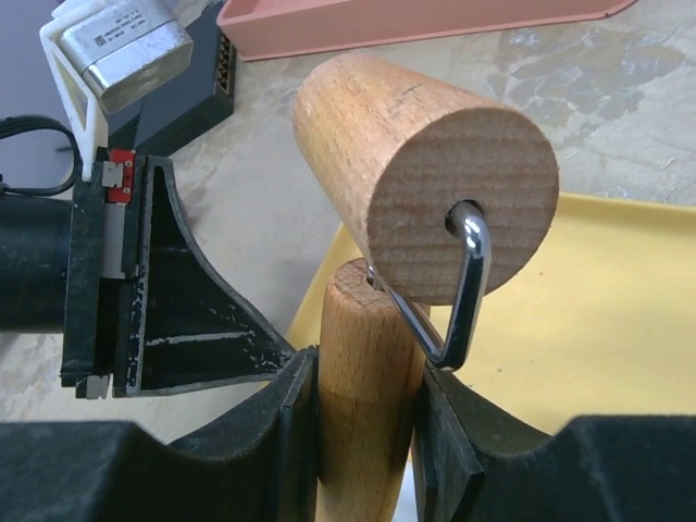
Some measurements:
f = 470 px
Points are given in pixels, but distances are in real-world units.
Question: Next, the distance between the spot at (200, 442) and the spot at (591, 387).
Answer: 150mm

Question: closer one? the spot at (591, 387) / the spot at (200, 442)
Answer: The spot at (200, 442)

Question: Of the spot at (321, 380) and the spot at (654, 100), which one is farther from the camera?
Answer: The spot at (654, 100)

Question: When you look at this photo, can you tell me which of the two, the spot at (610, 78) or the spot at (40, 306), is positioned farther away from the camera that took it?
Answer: The spot at (610, 78)

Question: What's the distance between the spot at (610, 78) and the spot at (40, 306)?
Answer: 273mm

